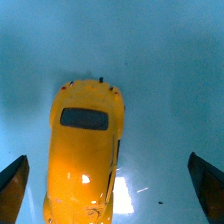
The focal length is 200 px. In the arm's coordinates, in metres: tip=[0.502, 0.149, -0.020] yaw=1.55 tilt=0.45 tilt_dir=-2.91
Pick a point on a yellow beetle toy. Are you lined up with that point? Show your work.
Yellow beetle toy: pixel (84, 152)
Where the gripper would land: (104, 156)
Gap right in the image ~ -0.009 m
Gap up in the image ~ 0.003 m
Image right, in the arm's axes = (cos(yaw), sin(yaw)) = (cos(1.55), sin(1.55)) = (0.021, 1.000)
Image up, in the arm's axes = (-sin(yaw), cos(yaw)) = (-1.000, 0.021)
Move = gap right * image right + gap up * image up = -0.009 * (0.021, 1.000) + 0.003 * (-1.000, 0.021) = (-0.003, -0.009) m
Target = tip + move = (0.502, 0.149) + (-0.003, -0.009) = (0.499, 0.140) m
Distance to move = sqrt((-0.003)**2 + (-0.009)**2) = 0.009 m
Lined up (within 0.02 m)? 0.009 < 0.02, so yes
